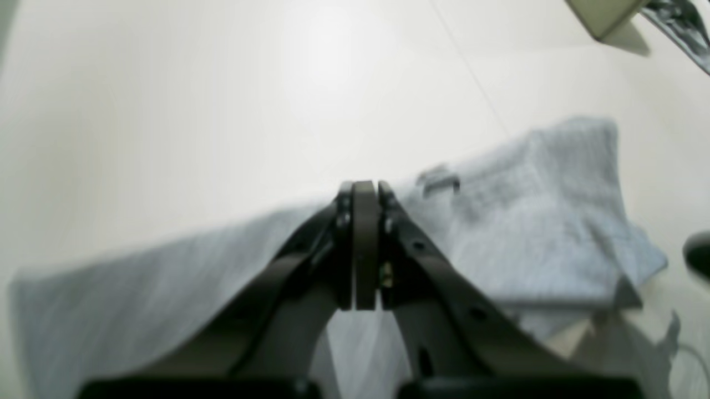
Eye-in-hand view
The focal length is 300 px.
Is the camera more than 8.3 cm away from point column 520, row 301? Yep
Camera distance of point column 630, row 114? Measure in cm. ~34.1 cm
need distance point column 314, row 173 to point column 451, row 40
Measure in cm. ~22.1 cm
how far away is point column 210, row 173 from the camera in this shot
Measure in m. ~0.209 m
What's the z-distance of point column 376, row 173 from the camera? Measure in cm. ~23.4 cm
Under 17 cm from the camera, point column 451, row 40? Nope
